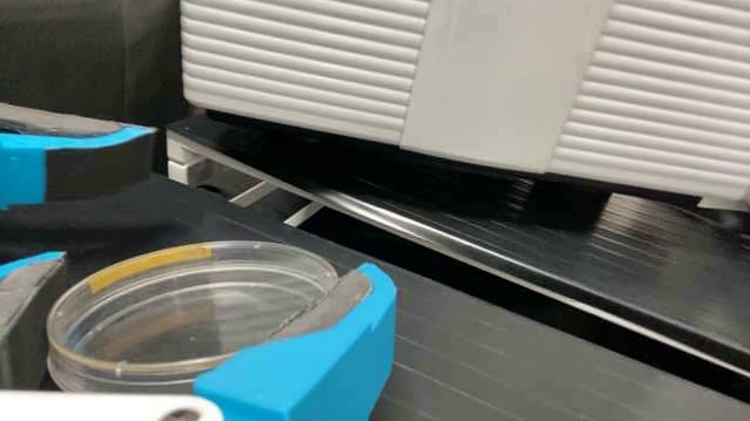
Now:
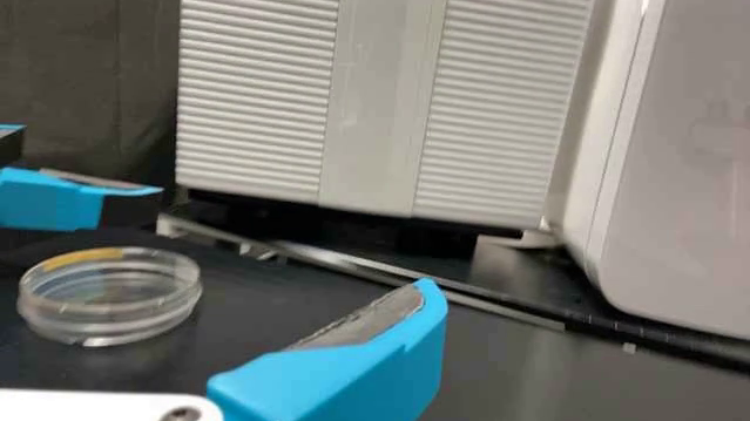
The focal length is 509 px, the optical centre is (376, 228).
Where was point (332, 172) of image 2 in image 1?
[427, 100]
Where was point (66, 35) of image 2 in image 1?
out of view
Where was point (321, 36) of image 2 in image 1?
out of view
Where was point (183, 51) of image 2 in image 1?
out of view
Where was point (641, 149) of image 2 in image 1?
out of view
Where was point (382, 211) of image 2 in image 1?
[497, 164]
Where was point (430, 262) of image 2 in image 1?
[560, 242]
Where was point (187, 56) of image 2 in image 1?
out of view
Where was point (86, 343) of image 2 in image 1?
out of view
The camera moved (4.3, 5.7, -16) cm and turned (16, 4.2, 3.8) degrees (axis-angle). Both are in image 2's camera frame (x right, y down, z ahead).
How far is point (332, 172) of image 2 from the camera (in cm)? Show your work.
Match in image 1: (427, 100)
Lens distortion: small
Corrected for the turn = (427, 100) rotated by (-16, -4.2, -3.8) degrees = (385, 243)
Shift in y = 243 - 172 = 71 px
Pixels from centre = 243 - 228 = 15 px
Depth = (focal length * move down - pixels from centre * move ahead) / shift = (509 * 5.7 - 15 * (-16)) / 71 = (2901.3 - (-240)) / 71 = 3141.3 / 71 = 44.2 cm
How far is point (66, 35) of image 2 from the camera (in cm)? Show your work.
Match in image 1: out of view, so can't triangulate
Estimated depth ~ 67.8 cm
